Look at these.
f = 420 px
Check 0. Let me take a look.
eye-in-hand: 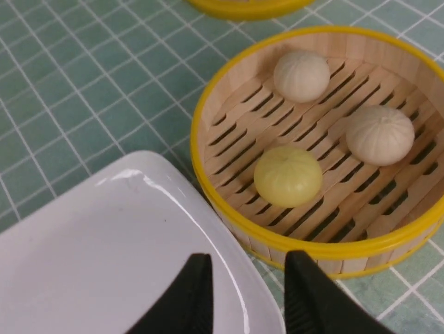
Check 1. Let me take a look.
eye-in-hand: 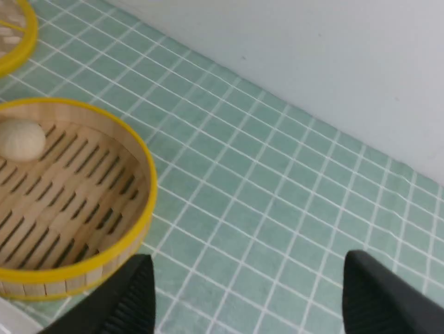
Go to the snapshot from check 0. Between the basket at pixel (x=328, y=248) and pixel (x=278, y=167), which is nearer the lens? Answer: The nearer one is the basket at pixel (x=328, y=248).
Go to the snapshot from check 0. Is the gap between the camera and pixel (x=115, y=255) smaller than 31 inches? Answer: Yes
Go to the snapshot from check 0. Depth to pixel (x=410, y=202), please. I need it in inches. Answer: That's 12.9 inches.
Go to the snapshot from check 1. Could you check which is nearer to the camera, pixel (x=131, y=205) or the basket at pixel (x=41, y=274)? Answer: The basket at pixel (x=41, y=274) is closer.
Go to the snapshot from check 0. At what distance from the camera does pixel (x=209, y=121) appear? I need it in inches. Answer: 15.5 inches.
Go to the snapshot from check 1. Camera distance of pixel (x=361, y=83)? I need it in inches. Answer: The camera is 24.4 inches from pixel (x=361, y=83).
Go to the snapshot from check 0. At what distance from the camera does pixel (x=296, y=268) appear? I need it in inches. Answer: Roughly 4.0 inches from the viewpoint.
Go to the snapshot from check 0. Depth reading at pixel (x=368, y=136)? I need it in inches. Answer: I'd say 13.0 inches.
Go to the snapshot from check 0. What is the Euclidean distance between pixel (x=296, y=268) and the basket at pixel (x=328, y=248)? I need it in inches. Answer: I get 7.6 inches.
